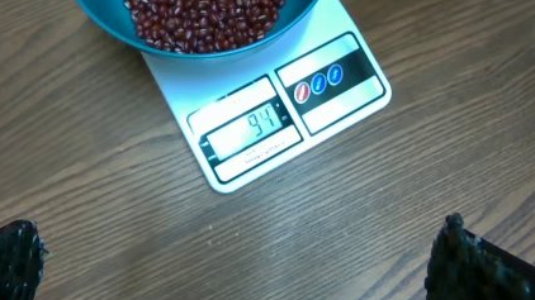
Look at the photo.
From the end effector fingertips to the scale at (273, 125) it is 206 millimetres.
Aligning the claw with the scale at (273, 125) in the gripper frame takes 22 millimetres to the right and 77 millimetres down.
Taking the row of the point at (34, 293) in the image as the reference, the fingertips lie above it.
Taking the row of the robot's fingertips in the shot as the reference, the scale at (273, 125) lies above it.
